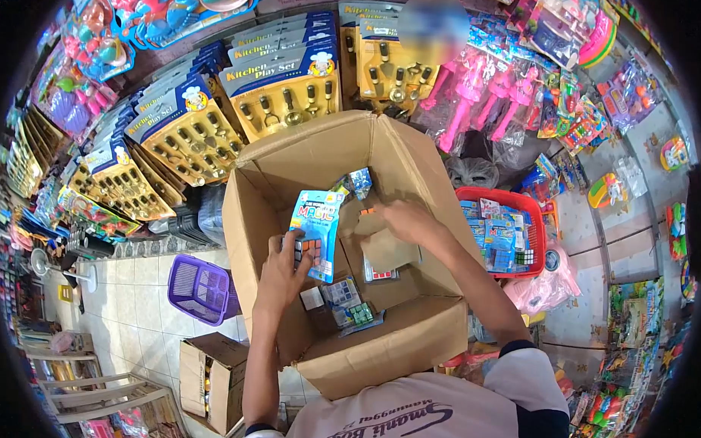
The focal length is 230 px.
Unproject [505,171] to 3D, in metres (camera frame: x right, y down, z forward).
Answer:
(0.852, -0.264, 1.060)

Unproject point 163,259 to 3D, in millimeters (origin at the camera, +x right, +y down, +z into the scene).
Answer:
(-1639, 352, 1537)

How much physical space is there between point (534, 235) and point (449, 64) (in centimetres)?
67.2

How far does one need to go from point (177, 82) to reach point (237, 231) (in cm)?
44.9

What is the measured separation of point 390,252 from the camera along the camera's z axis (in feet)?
2.02

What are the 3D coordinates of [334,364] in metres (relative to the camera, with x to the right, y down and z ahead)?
(-0.028, 0.253, 0.350)

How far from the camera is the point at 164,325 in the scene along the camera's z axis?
1323mm

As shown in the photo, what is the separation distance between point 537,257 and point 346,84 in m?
0.94

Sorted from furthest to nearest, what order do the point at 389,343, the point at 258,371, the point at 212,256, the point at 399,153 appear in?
the point at 212,256 → the point at 399,153 → the point at 389,343 → the point at 258,371

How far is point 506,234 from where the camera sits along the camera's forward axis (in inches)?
24.54

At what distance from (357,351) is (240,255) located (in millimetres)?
291

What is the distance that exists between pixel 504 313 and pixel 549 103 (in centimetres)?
75.7

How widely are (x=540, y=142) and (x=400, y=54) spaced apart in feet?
3.10

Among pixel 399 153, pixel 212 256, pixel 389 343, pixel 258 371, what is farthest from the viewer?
pixel 212 256

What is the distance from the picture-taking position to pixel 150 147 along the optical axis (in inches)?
18.98

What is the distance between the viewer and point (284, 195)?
2.328 feet

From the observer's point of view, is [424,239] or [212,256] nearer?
[424,239]

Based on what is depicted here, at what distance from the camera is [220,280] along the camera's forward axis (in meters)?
1.15

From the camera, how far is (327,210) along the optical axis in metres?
0.42

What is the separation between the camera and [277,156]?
1.688 ft

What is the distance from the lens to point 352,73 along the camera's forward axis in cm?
67.2
